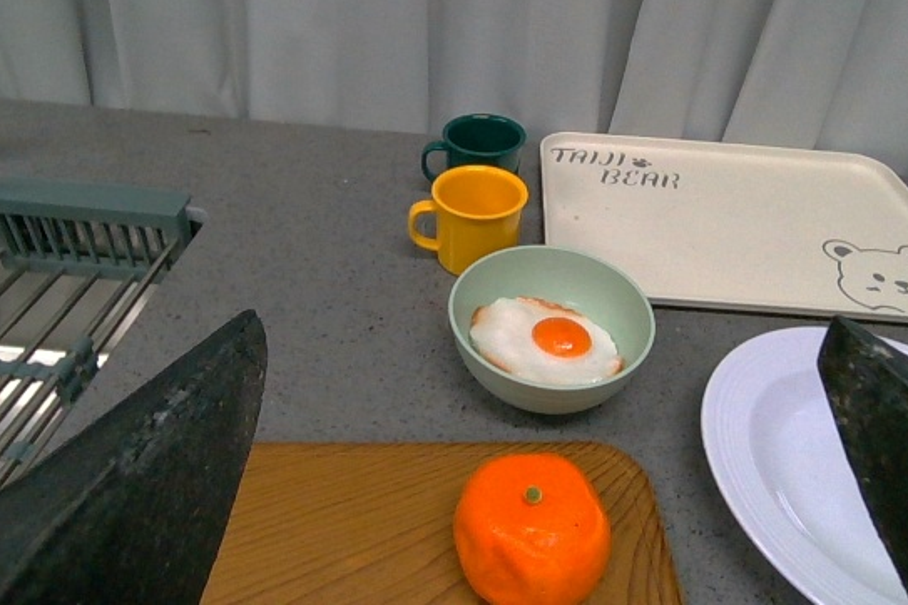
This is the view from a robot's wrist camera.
sideways and up-down gripper shift to the plate seen at (781, 457): Right by 18 centimetres; down by 27 centimetres.
vertical gripper jog to the orange seen at (532, 528) in wrist frame: Down by 20 centimetres.
sideways and up-down gripper shift to the bowl seen at (549, 393): Right by 3 centimetres; down by 22 centimetres.
end effector advance needed to reach the bowl seen at (549, 393): 20 centimetres.
